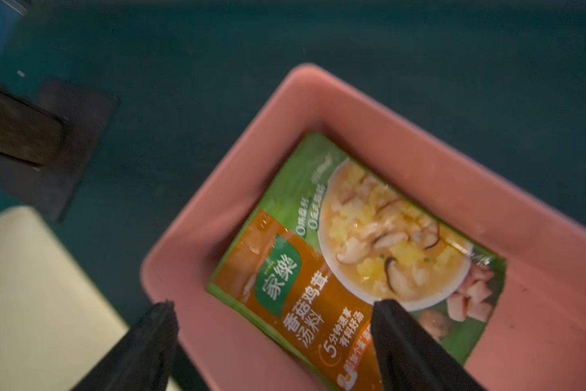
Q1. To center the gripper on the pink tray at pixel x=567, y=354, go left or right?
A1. right

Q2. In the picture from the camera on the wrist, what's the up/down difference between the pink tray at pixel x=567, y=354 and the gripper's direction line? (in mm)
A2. 74 down

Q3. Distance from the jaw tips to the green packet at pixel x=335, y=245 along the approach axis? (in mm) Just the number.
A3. 85

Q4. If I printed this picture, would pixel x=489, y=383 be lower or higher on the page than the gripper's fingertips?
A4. lower

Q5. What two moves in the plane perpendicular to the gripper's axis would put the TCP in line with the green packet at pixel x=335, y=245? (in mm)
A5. 40 right, 38 down

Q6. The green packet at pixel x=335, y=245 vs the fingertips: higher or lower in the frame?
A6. higher

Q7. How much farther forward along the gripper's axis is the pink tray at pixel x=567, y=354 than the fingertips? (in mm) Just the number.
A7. 39

